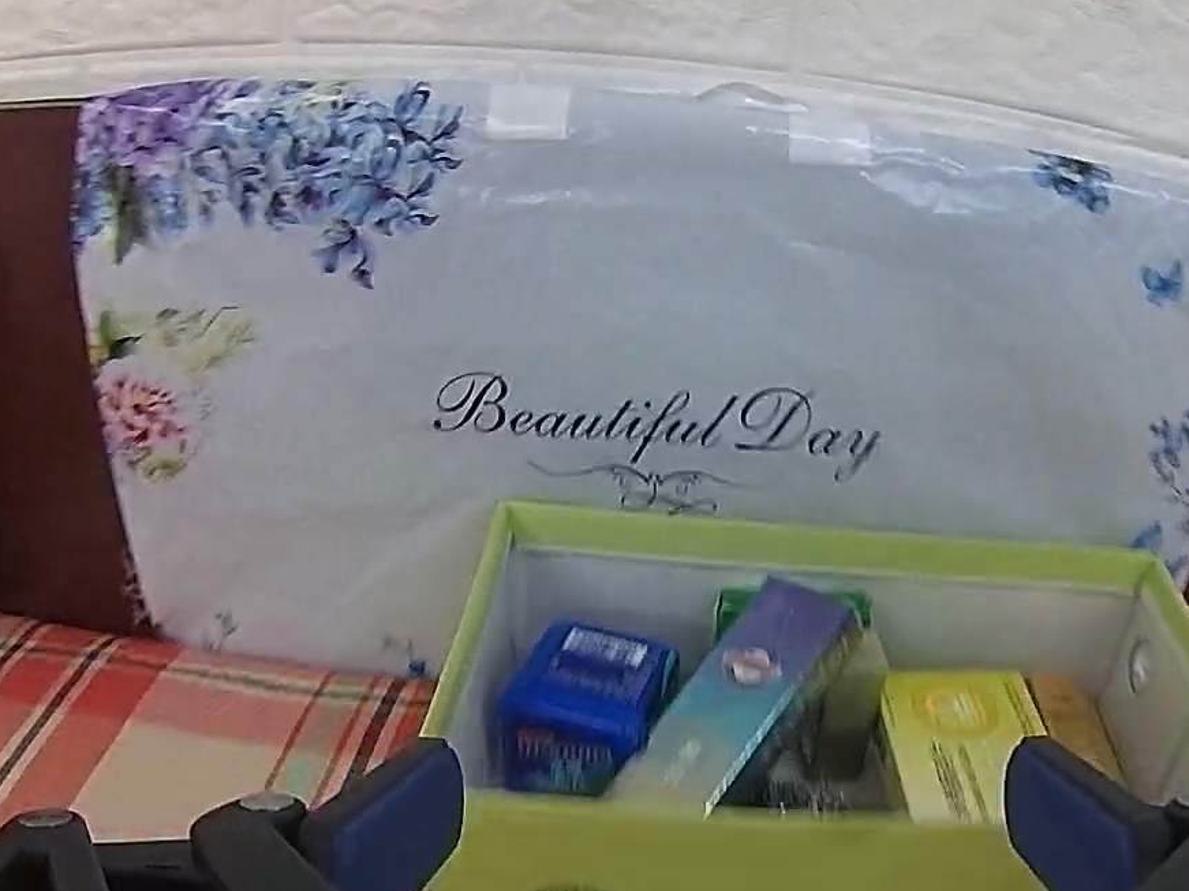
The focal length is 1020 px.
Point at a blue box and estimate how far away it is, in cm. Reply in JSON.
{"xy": [583, 700], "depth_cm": 35.5}
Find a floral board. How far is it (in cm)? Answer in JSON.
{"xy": [679, 373], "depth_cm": 37.8}
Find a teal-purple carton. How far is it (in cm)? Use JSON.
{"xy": [747, 700], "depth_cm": 34.8}
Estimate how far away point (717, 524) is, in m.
0.403
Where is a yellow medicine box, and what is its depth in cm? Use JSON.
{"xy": [952, 741], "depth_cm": 37.4}
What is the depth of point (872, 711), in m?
0.389
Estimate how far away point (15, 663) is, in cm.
39.9
